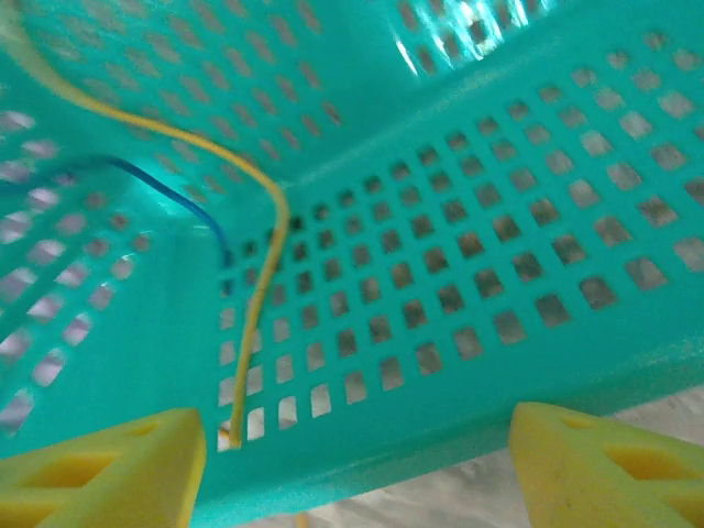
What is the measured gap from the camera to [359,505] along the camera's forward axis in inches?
5.83

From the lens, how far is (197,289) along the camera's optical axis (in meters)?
0.176

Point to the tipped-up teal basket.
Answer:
(495, 220)

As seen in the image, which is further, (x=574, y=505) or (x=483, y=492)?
(x=483, y=492)

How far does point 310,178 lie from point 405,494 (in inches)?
4.76

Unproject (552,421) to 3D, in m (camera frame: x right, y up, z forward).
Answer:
(0.037, -0.029, 0.080)

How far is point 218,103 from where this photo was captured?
0.528ft

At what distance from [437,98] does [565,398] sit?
0.359 feet

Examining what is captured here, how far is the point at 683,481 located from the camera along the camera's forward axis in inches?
2.39

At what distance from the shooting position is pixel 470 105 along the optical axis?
149 mm

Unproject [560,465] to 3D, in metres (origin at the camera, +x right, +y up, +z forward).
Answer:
(0.036, -0.035, 0.074)

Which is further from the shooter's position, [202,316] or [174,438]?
[202,316]

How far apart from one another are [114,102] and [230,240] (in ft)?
0.218

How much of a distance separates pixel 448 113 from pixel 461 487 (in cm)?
12.6

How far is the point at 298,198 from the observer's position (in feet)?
0.568

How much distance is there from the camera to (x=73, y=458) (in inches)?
2.83

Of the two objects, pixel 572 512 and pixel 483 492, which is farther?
pixel 483 492

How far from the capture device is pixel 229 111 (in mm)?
163
